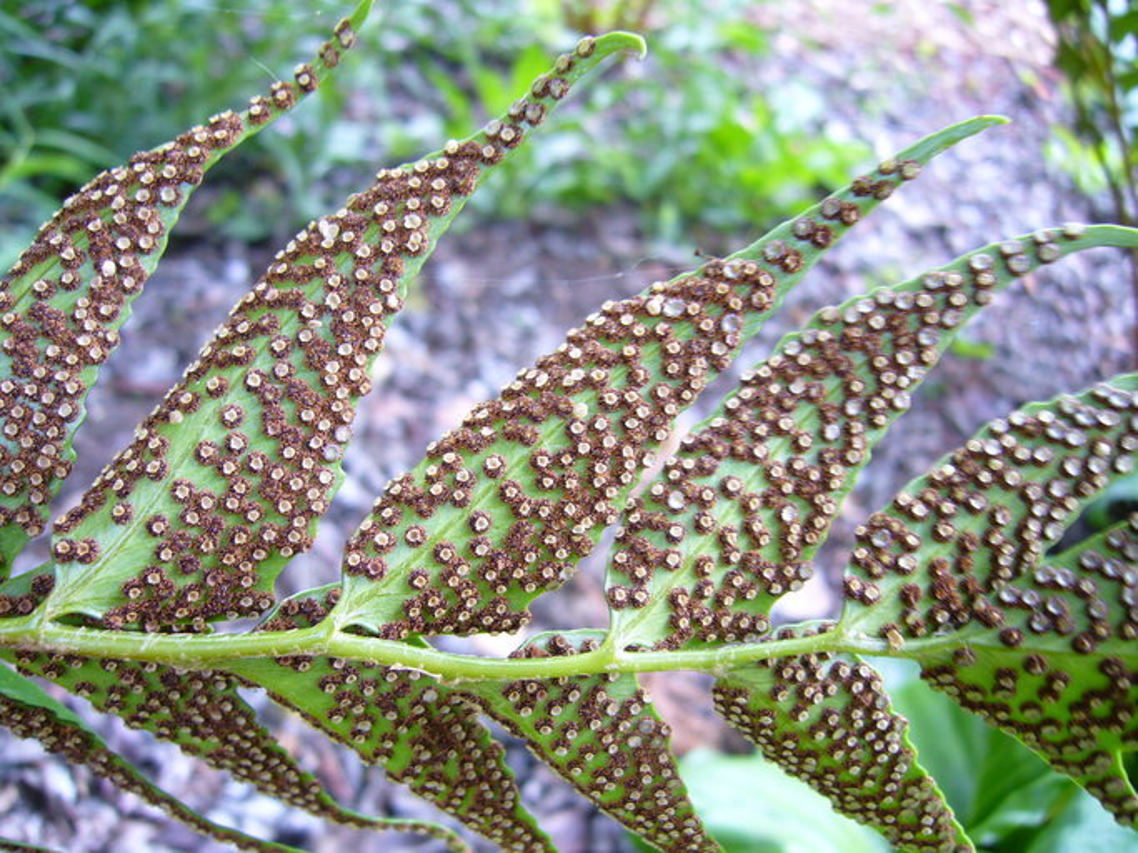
Operator: how long the green leaflet located at (578, 432) is? Report lengths in cm. Tell me briefly.
Robot: It measures roughly 8.0 centimetres.
